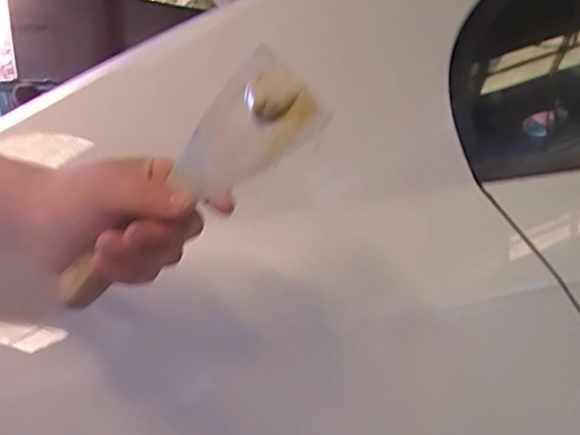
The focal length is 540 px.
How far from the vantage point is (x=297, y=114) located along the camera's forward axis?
0.953 ft

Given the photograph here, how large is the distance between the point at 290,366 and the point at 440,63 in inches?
16.56

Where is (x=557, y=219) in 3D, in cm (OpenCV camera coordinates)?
(37.0, 0.3, 75.0)

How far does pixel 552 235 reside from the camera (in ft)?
2.596

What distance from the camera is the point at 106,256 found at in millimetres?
311

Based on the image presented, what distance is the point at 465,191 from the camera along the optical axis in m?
0.547

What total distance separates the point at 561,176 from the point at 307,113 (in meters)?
0.470

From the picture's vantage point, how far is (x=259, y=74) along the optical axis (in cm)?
31.1

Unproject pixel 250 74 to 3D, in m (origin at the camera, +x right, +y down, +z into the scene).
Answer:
(-0.024, -0.085, 0.324)

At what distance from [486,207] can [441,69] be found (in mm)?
204

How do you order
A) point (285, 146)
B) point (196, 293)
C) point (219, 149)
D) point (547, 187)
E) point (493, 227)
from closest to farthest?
point (285, 146) < point (219, 149) < point (196, 293) < point (493, 227) < point (547, 187)

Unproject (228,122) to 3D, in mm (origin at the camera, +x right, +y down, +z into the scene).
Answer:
(-38, -58, 332)

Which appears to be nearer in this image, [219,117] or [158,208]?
[158,208]

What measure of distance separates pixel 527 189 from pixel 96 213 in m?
0.506

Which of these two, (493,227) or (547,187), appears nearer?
(493,227)

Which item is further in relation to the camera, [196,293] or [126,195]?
[196,293]

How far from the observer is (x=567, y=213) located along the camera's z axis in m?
0.745

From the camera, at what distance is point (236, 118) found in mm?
330

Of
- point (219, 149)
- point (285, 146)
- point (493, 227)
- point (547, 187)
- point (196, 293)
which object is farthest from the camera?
point (547, 187)

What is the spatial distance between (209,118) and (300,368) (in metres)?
0.218

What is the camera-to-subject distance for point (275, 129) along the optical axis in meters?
0.302

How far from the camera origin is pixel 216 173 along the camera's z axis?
12.48 inches

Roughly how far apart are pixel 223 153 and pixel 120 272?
0.305 feet
